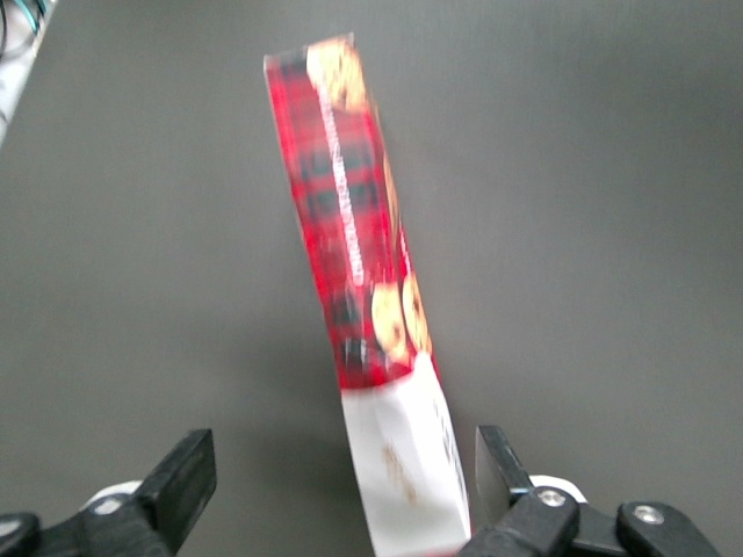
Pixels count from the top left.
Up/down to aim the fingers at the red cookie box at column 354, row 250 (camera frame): up
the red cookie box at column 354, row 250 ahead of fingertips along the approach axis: 3 centimeters
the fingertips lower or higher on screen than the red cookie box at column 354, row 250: lower
